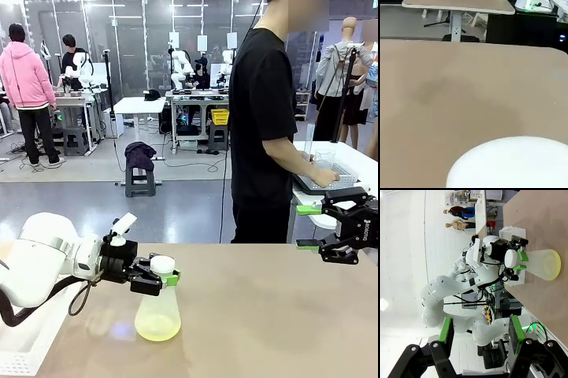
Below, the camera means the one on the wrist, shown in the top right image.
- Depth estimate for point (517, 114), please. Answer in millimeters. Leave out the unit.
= 448
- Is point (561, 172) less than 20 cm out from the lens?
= Yes.
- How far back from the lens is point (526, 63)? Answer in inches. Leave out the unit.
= 24.4
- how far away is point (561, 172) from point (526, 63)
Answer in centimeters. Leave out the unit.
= 53.7
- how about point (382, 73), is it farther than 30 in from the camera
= No.
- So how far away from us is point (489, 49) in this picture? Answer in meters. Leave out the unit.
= 0.673
